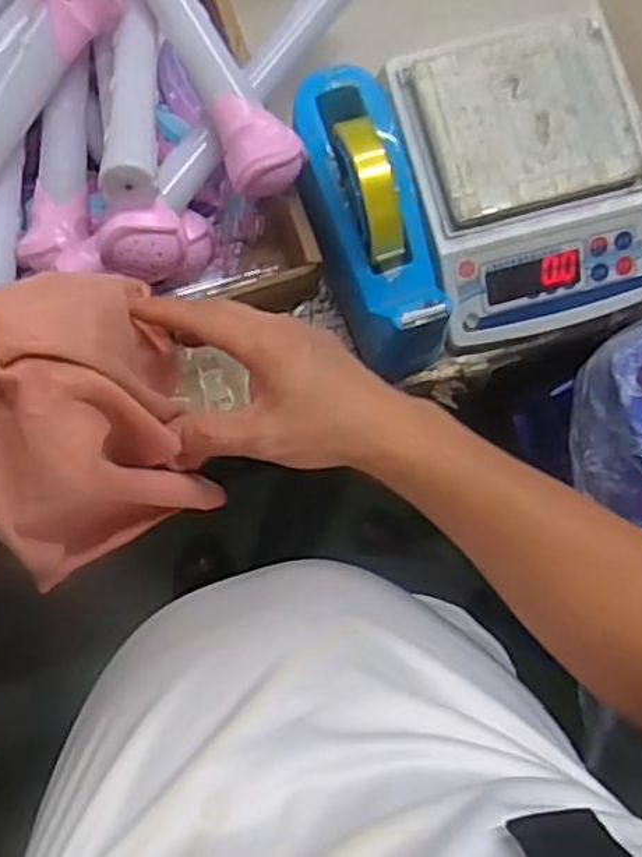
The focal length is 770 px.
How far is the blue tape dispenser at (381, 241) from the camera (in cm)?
53.8
